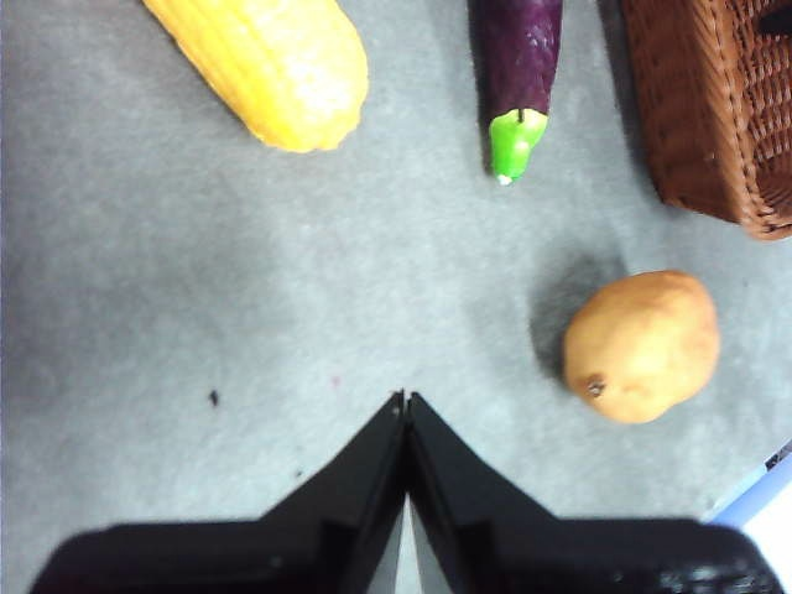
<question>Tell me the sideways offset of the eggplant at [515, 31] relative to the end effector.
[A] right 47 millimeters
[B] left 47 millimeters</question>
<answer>[A]</answer>
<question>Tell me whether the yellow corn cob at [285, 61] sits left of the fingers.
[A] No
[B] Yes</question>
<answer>[B]</answer>
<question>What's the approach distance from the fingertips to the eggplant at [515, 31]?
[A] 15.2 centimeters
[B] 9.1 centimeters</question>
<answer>[A]</answer>
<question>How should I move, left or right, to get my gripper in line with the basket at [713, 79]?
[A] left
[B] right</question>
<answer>[B]</answer>
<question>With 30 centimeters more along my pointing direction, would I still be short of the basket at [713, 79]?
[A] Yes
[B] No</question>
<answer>[B]</answer>
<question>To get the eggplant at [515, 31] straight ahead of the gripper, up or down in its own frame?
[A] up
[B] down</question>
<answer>[A]</answer>
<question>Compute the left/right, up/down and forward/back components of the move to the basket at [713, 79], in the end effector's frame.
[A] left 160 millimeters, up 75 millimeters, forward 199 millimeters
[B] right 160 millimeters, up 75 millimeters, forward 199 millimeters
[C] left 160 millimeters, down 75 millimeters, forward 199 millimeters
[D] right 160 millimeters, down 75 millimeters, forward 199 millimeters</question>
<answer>[B]</answer>
